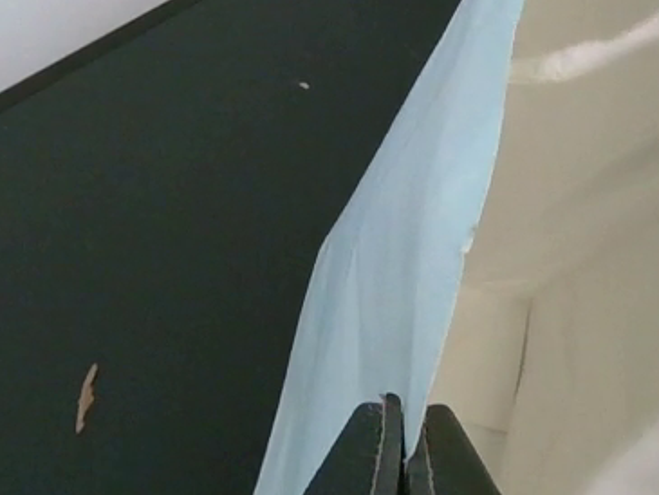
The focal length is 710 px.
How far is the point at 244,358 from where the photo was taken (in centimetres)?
44.3

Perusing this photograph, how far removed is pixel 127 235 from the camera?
0.494 meters

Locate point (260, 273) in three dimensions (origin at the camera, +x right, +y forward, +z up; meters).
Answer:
(-0.044, 0.476, -0.017)

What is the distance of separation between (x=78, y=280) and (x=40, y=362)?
57 mm

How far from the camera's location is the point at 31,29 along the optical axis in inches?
22.61

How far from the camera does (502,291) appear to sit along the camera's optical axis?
0.950ft

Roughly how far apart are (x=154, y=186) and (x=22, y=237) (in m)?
0.091

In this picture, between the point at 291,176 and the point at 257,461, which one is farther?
the point at 291,176

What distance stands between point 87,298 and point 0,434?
91mm

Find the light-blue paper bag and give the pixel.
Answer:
[398, 246]

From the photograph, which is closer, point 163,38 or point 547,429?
point 547,429

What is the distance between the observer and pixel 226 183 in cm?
51.7

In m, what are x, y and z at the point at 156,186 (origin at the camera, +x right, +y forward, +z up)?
(-0.122, 0.517, 0.044)

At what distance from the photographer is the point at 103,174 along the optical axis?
1.718 ft

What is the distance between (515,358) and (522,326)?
0.014 metres

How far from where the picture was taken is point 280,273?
1.560ft

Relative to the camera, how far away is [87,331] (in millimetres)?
455

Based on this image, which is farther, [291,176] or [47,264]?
[291,176]
